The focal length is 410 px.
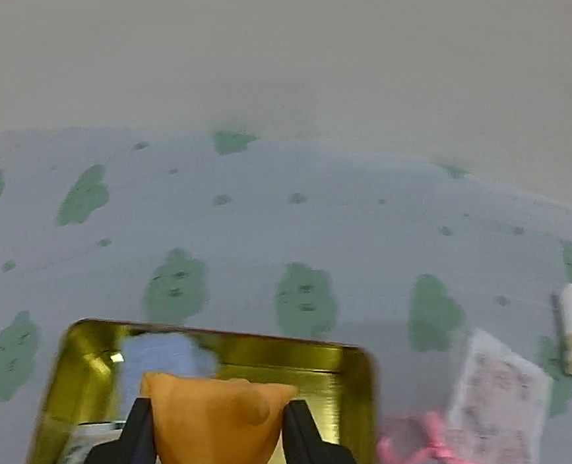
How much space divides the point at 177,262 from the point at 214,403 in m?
0.205

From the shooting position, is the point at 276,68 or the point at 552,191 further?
the point at 552,191

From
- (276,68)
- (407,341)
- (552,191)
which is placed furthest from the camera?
(552,191)

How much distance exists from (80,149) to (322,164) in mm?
236

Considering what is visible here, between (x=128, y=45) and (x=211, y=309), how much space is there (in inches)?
9.46

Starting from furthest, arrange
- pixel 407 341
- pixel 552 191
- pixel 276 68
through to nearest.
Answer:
1. pixel 552 191
2. pixel 276 68
3. pixel 407 341

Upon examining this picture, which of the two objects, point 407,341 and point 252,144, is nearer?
point 407,341

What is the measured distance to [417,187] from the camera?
1.162 feet

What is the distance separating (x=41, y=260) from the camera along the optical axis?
285mm

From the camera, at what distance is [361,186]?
0.350m

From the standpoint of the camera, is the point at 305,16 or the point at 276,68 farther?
the point at 276,68

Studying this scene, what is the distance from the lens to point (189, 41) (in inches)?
12.22

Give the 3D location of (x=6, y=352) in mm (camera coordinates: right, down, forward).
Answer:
(-201, 82, 233)

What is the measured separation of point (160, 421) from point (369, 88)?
30.7 centimetres

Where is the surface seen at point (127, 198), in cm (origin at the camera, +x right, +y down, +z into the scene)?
(-13.3, -3.1, 32.8)

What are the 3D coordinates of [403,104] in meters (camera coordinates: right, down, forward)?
(0.104, -0.112, 0.332)

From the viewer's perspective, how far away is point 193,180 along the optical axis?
34.2cm

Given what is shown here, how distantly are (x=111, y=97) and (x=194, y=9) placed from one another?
131 millimetres

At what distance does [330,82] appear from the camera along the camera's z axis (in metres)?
0.327

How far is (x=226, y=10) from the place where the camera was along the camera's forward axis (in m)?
0.286

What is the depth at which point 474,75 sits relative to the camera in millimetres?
295

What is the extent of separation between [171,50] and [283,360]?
267mm

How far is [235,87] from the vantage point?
343 millimetres
